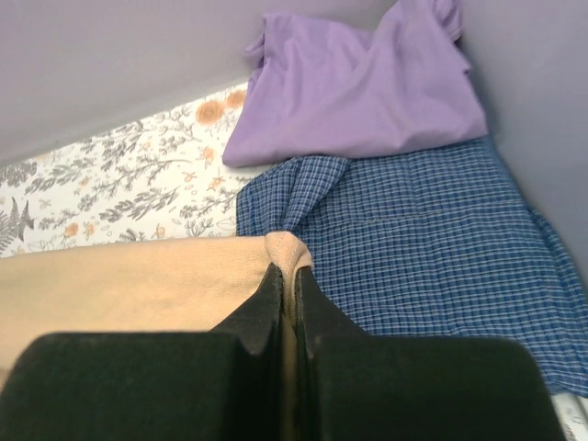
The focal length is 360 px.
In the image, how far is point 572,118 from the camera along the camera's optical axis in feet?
0.866

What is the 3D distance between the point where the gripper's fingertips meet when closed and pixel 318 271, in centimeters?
21.2

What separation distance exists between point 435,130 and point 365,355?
35.7cm

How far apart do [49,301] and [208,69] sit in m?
0.394

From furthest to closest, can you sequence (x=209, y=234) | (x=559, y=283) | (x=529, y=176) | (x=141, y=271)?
(x=209, y=234) → (x=529, y=176) → (x=559, y=283) → (x=141, y=271)

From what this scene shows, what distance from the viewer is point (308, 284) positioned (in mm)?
116

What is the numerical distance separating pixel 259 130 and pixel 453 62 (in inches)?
8.61

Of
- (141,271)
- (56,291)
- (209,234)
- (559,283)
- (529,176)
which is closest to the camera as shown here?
(141,271)

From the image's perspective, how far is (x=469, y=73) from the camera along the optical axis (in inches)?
15.11

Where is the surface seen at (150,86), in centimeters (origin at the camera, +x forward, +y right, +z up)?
(49.7, -20.0, 19.1)

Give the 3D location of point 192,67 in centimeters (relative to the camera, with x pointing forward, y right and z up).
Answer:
(48.8, -13.9, 21.4)

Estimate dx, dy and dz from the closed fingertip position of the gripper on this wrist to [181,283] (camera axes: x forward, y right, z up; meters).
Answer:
(0.016, -0.050, -0.008)

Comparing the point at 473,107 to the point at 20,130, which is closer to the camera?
the point at 473,107

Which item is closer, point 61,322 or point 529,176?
point 61,322

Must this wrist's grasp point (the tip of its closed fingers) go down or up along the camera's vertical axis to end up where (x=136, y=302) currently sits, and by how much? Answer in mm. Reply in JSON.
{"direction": "down", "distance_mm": 19}

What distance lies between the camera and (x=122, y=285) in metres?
0.178

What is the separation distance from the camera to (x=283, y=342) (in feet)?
0.256

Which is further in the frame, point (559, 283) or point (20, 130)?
point (20, 130)

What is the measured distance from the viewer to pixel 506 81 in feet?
1.070

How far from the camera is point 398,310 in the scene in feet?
1.058

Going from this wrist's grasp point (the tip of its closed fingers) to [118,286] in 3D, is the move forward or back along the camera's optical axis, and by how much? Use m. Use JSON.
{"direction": "forward", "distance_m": 0.030}

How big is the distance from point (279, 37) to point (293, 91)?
3.05 inches

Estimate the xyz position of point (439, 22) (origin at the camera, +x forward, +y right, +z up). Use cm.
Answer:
(36.5, 14.9, 20.7)

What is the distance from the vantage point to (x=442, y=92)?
35.2cm

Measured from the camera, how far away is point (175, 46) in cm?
45.5

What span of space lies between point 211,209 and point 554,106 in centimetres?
34.6

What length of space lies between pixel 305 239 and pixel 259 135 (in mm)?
141
